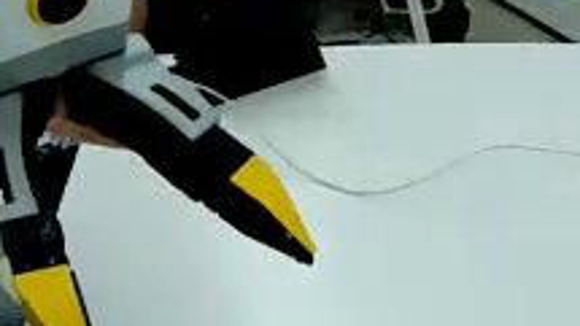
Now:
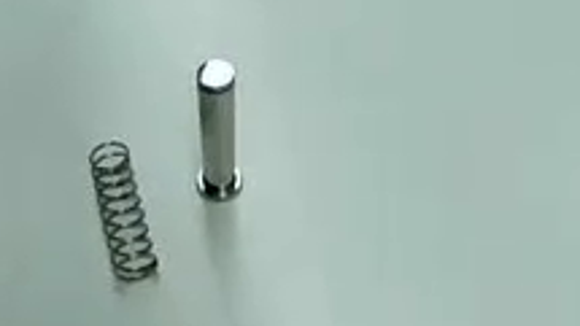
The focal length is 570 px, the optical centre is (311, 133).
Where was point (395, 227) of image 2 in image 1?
out of view
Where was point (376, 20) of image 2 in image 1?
[459, 315]
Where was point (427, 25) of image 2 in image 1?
[495, 316]
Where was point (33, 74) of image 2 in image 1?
out of view
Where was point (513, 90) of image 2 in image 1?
out of view
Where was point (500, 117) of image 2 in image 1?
out of view
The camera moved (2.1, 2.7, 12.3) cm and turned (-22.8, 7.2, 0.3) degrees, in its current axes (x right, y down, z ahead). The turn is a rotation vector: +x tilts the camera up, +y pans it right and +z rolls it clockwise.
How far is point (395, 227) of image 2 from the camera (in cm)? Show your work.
In image 1: out of view, so can't triangulate
Depth by eye ≈ 20.8 cm
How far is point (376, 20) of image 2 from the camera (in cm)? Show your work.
In image 1: (459, 315)
Lens distortion: too large to triangulate
Depth by eye ≈ 28.6 cm
